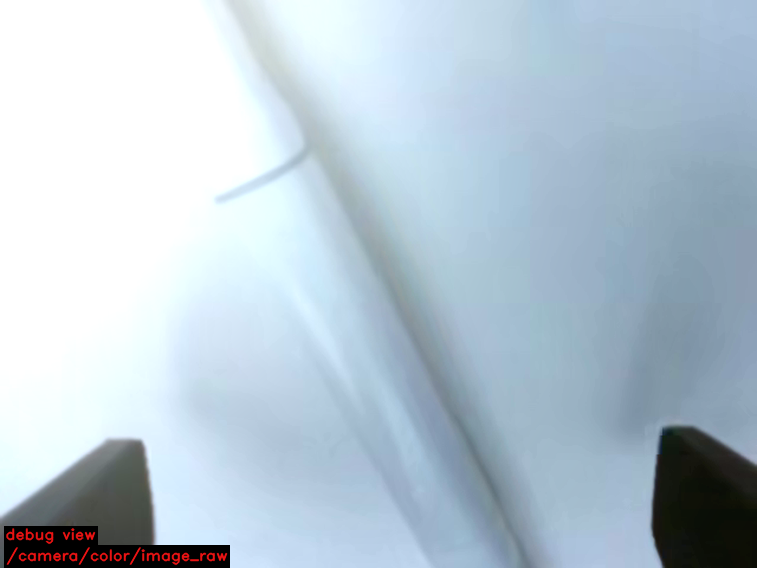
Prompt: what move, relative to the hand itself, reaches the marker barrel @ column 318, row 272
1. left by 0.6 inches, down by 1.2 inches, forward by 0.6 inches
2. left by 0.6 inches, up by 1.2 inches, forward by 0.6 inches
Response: 2

